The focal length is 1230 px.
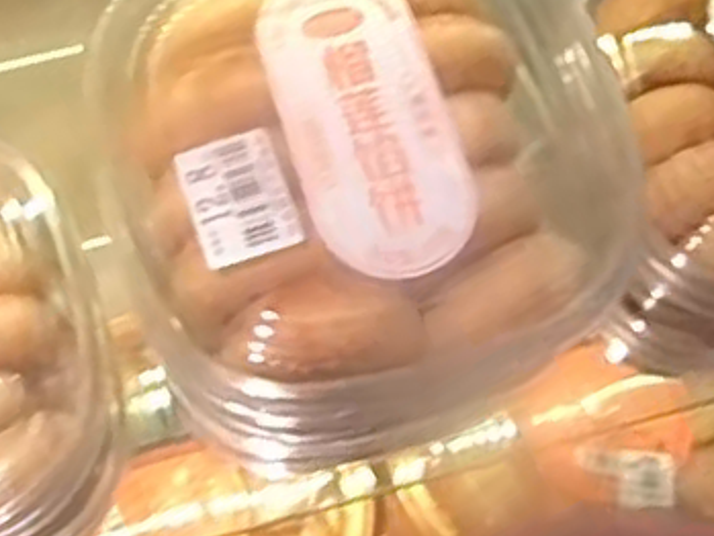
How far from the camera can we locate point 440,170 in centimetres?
37.9

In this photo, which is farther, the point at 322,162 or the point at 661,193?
the point at 661,193

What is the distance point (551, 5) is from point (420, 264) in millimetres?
107

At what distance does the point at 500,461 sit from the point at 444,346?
344 millimetres

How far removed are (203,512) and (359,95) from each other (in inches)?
14.98

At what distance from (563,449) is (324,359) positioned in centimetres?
37.1

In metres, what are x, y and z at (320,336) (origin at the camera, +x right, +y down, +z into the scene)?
(-0.011, 0.021, 0.374)

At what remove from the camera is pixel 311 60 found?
1.273 ft

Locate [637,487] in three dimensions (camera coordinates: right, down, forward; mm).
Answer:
(159, 125, 717)

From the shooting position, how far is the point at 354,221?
1.224ft

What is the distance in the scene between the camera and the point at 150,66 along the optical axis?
1.296ft

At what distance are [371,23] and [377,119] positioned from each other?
0.111 feet

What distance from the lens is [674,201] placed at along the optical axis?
471 millimetres

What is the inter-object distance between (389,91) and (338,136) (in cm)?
2.2

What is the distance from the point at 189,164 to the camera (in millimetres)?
377

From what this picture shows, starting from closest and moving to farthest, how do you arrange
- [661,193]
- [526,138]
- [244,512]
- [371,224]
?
[371,224]
[526,138]
[661,193]
[244,512]

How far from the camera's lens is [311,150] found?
379mm

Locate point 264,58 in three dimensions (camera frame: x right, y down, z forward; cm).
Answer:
(-2.9, -6.7, 38.8)

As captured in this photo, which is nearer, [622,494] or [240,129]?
[240,129]

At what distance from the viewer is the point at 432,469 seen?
72.3 centimetres

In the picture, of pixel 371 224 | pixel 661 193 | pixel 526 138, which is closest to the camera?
pixel 371 224

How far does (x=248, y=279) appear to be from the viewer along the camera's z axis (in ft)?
1.240

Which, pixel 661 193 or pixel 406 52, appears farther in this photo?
pixel 661 193
